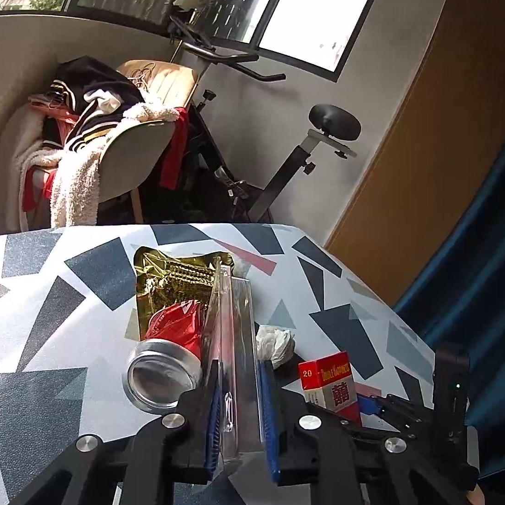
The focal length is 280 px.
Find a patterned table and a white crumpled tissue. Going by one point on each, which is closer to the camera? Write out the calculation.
Patterned table: at (11, 356), depth ≈ 22.6 cm
White crumpled tissue: at (276, 343), depth ≈ 32.6 cm
Comparison: 22.6 < 32.6
Closer: patterned table
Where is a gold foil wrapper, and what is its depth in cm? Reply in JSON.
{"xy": [173, 278], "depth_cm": 32.4}
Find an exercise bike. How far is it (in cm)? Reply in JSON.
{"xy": [287, 163], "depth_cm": 99.4}
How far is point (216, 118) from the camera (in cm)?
124.7
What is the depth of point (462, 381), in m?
0.145
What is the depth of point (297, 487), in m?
0.235
